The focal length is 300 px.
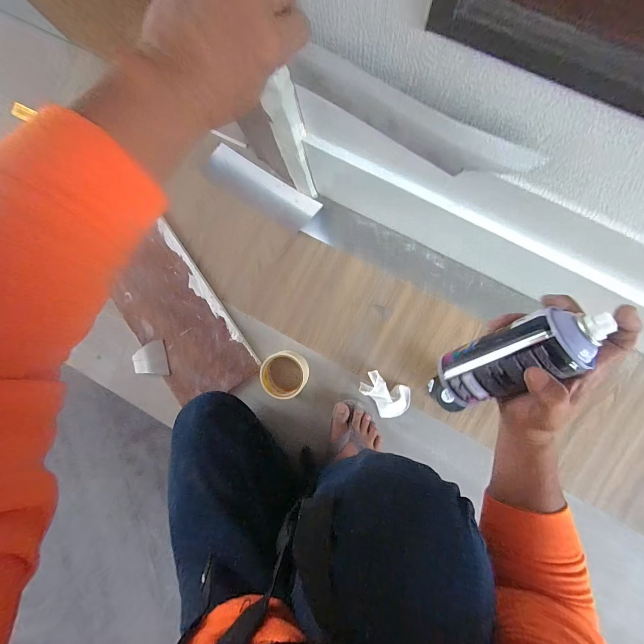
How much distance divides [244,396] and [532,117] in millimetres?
603

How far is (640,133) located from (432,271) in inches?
15.29

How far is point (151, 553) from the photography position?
67.8cm

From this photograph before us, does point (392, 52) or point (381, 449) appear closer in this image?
point (392, 52)

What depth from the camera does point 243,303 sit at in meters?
0.639

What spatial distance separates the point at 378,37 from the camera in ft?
0.785

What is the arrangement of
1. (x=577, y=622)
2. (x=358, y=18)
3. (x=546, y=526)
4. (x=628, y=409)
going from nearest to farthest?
(x=358, y=18)
(x=577, y=622)
(x=546, y=526)
(x=628, y=409)

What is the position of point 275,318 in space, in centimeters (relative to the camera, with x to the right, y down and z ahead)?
(-10.0, -0.8, 63.5)

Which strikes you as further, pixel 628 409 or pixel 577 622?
pixel 628 409

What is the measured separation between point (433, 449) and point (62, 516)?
831mm

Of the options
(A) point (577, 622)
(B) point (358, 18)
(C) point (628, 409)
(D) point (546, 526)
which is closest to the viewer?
(B) point (358, 18)

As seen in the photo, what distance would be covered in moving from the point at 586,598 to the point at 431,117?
49.9 centimetres

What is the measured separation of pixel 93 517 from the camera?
679 millimetres

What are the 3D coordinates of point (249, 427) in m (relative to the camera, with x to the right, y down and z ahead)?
(-0.132, 0.193, 0.543)

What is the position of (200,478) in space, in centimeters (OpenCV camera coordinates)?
(-18.7, 24.1, 45.9)

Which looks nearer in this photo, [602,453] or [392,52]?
[392,52]

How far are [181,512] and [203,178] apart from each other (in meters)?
0.629

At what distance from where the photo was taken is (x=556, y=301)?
0.987 feet

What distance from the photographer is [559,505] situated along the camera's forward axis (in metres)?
0.328

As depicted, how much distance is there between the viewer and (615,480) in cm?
58.0

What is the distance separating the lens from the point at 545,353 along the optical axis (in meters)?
0.266

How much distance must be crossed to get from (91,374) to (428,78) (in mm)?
823

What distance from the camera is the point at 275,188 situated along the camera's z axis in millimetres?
628
